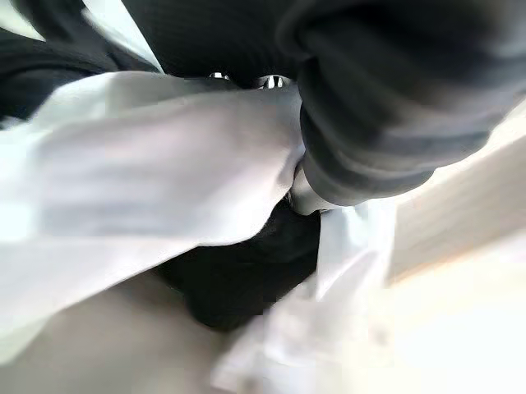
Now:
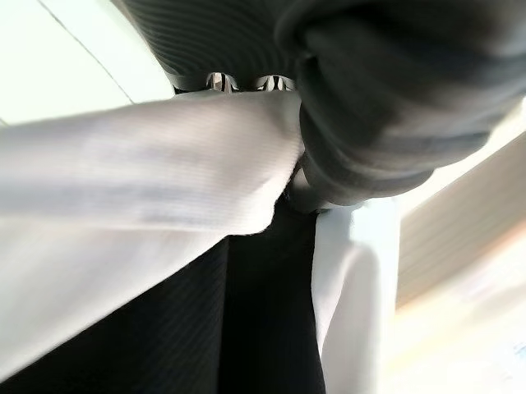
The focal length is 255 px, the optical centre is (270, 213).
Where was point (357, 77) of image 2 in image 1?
on the gripper
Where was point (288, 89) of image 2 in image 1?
moved
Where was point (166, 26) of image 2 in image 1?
on the gripper
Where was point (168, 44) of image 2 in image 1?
on the gripper
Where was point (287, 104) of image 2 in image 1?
moved
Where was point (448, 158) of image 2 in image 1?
on the gripper
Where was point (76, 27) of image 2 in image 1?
out of view
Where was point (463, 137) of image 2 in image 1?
on the gripper
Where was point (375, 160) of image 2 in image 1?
on the gripper
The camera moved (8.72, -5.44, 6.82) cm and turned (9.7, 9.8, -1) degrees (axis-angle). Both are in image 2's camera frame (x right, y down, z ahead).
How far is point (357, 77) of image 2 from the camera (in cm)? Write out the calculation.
Same point in image 1: it moves with the camera, so can't triangulate
Depth ≈ 4.9 cm
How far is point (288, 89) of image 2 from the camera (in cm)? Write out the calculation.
Same point in image 1: it moved, so can't triangulate
Depth ≈ 7.3 cm
